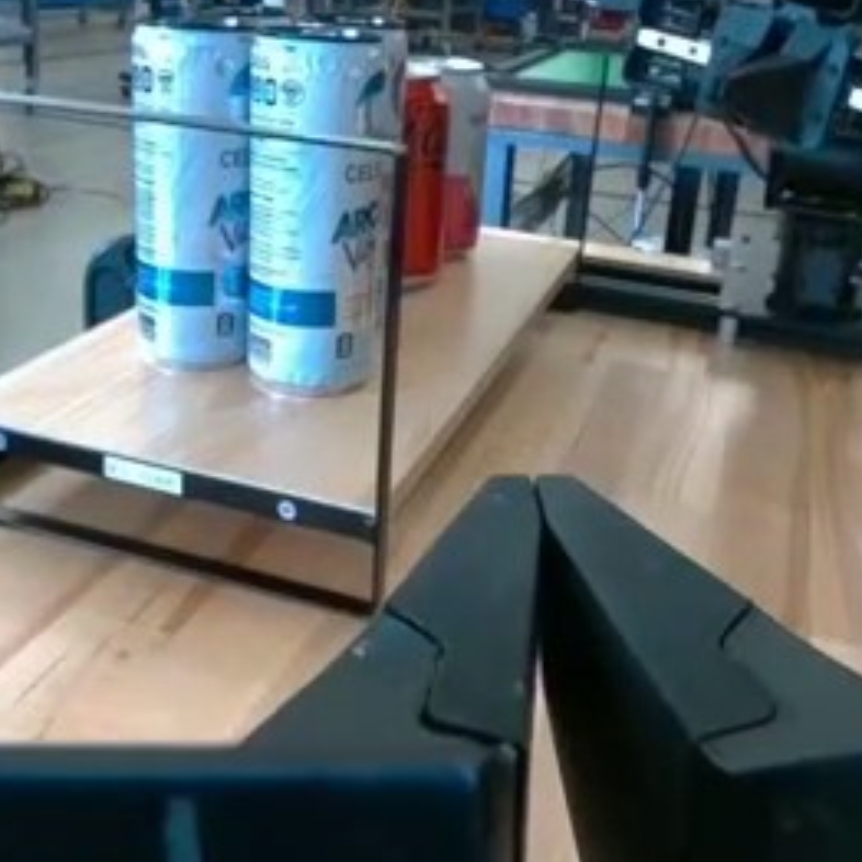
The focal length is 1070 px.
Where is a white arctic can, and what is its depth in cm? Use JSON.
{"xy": [189, 54], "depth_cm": 45.2}
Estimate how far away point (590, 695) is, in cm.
8.1
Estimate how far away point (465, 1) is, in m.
3.694
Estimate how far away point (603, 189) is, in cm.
279.2
